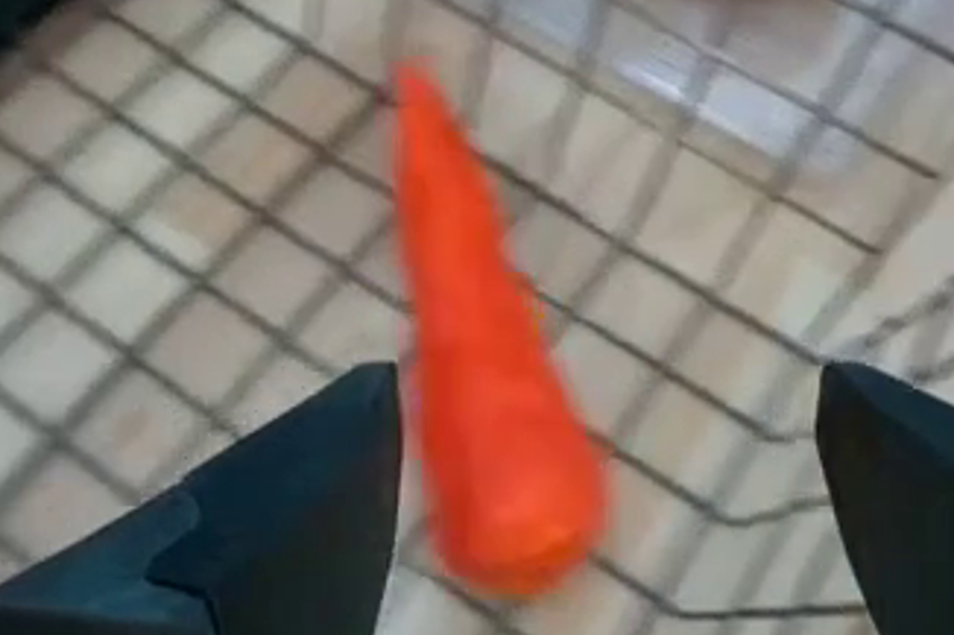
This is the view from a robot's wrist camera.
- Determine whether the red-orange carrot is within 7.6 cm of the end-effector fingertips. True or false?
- false
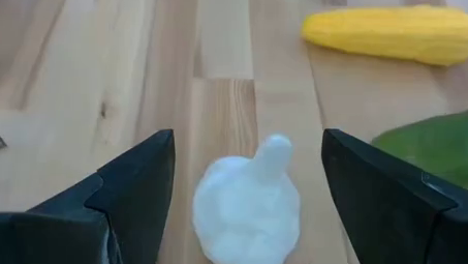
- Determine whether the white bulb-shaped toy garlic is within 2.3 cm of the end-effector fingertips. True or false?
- false
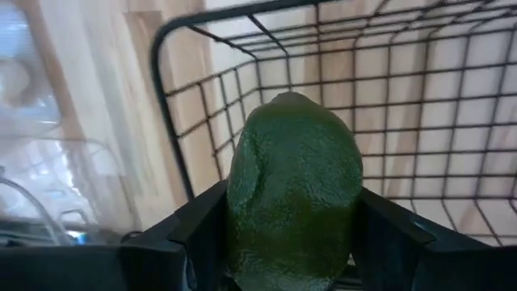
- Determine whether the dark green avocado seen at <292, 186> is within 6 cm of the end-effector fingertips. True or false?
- true
